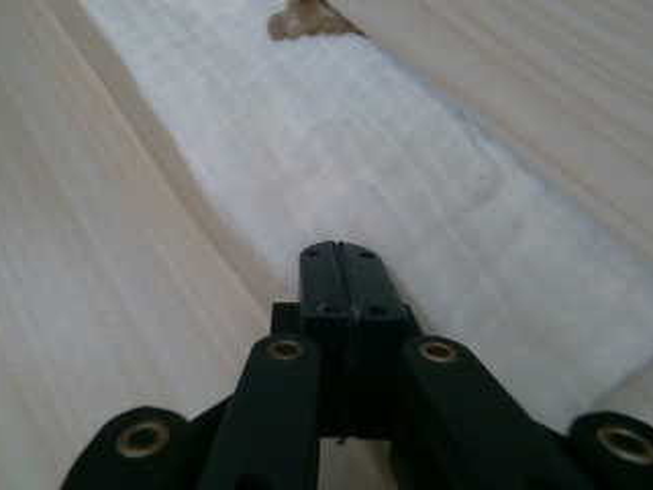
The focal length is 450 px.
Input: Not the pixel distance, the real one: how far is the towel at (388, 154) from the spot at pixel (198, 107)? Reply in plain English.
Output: The 3D distance between the towel at (388, 154) and the spot at pixel (198, 107) comes to 7.0cm.
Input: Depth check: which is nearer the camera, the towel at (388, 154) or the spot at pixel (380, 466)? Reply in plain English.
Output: For the towel at (388, 154) versus the spot at pixel (380, 466), closer to the camera is the spot at pixel (380, 466).
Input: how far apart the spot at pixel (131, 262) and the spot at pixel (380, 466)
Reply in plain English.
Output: Straight-line distance, the spot at pixel (131, 262) to the spot at pixel (380, 466): 8.6cm.
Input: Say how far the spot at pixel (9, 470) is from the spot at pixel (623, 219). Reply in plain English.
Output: Taking depth into account, the spot at pixel (9, 470) and the spot at pixel (623, 219) are 16.9cm apart.
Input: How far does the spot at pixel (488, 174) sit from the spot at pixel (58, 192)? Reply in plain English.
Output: In the real scene, the spot at pixel (58, 192) and the spot at pixel (488, 174) are separated by 12.7cm, point to point.
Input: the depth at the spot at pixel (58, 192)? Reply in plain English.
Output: The scene depth at the spot at pixel (58, 192) is 13.5cm.
